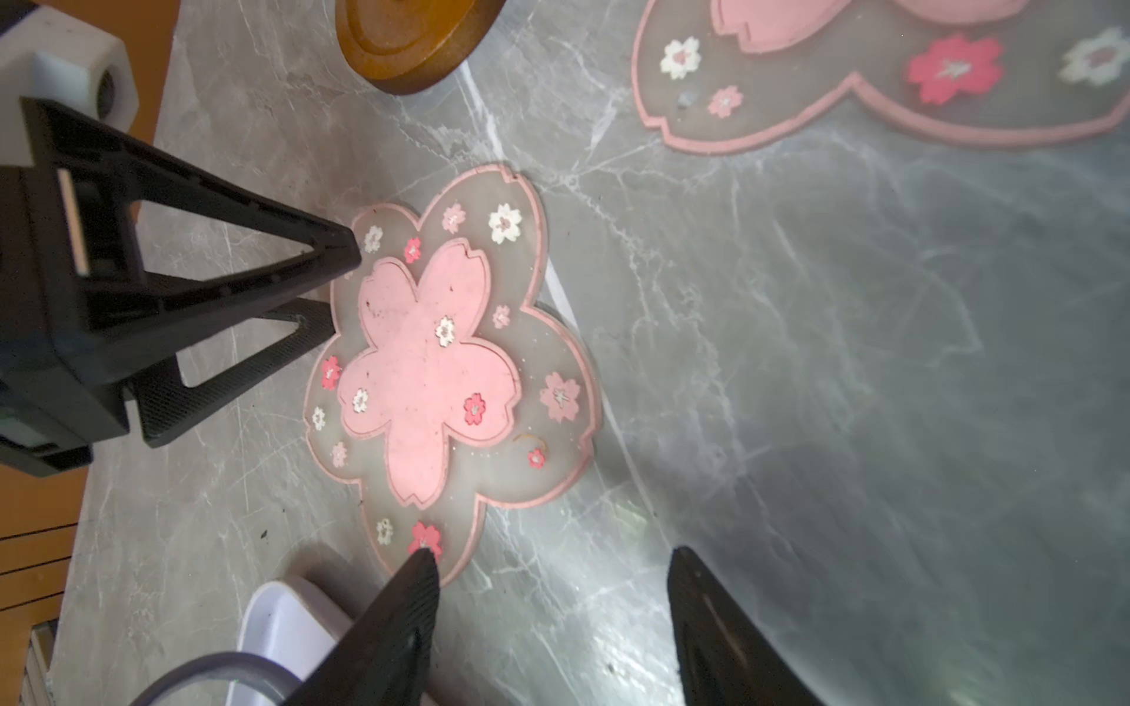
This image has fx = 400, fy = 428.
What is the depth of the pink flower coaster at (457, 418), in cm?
16.5
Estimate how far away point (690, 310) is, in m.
0.113
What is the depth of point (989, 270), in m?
0.085
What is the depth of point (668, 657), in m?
0.109
